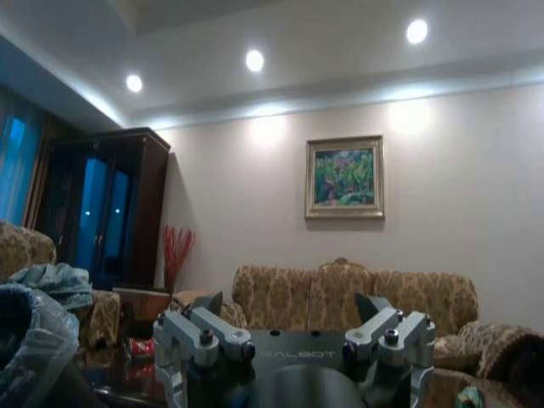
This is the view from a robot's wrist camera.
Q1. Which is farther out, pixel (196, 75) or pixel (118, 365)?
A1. pixel (196, 75)

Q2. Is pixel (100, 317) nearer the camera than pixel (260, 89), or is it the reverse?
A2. pixel (100, 317)

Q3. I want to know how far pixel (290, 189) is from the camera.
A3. 292 cm

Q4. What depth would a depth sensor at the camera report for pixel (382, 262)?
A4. 251 cm

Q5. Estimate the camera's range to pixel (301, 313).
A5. 231 cm

